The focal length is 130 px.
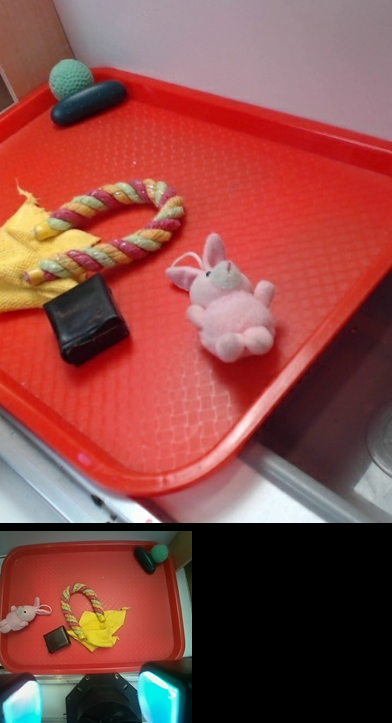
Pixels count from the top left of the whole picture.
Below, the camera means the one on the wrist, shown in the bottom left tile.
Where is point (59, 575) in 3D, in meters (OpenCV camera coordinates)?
(-0.085, -0.121, 0.306)

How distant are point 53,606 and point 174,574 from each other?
0.961 ft

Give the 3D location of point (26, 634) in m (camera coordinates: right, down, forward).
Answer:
(-0.155, 0.017, 0.286)

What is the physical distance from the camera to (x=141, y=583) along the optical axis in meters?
0.32

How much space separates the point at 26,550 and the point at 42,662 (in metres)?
0.27

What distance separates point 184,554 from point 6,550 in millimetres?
423

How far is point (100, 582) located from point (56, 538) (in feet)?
0.48

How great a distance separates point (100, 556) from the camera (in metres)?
0.32

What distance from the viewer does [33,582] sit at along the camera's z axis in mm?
300

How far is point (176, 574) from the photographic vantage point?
0.33 m

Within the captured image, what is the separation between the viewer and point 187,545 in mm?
258

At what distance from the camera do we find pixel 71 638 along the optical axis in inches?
11.32

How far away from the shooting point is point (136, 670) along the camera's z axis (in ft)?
0.91

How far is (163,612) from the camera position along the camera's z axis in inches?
12.22

